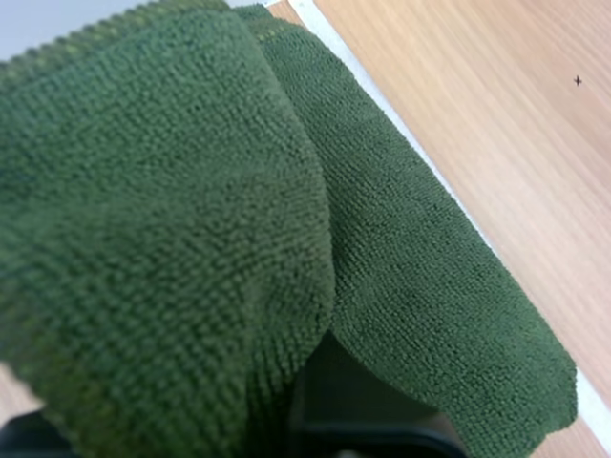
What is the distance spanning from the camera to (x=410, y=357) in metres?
0.12

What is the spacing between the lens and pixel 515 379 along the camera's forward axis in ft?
0.41

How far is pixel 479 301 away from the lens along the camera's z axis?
13.1cm

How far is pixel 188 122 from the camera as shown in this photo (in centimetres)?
8.7

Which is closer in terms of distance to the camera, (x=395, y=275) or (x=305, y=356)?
(x=305, y=356)

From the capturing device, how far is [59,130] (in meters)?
0.07

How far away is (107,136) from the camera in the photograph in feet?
0.26

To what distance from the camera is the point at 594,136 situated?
189 mm

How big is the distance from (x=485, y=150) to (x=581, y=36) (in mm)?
95

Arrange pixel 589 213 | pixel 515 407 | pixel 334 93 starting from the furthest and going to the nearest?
1. pixel 589 213
2. pixel 334 93
3. pixel 515 407

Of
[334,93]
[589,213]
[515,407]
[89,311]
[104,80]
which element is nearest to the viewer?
[89,311]

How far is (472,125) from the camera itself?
0.19 m

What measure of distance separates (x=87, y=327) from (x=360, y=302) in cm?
8.3

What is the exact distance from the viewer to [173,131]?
0.09 m

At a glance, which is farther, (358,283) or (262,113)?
(358,283)

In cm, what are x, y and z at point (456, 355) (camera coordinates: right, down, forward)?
(4.8, 4.3, 12.2)

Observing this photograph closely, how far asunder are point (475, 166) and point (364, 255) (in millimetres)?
91

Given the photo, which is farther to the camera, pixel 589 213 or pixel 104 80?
pixel 589 213

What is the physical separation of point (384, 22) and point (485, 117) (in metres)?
0.07

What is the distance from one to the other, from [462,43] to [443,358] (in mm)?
165

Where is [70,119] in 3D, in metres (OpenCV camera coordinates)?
(-0.049, -0.022, 0.075)

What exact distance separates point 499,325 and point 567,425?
44mm

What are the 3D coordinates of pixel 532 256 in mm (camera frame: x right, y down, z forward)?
(103, 14, 172)
